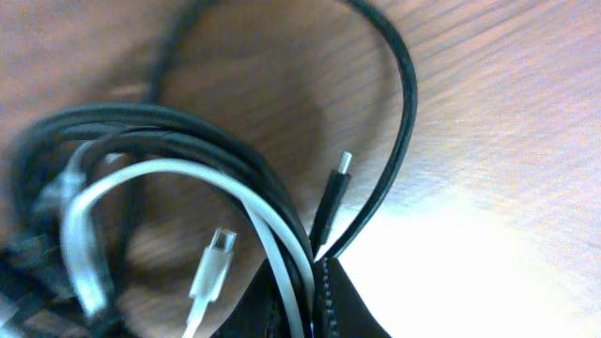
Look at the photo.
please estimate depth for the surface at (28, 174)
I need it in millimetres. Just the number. 109
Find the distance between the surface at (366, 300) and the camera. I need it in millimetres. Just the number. 125
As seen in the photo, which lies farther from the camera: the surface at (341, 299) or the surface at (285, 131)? surface at (285, 131)
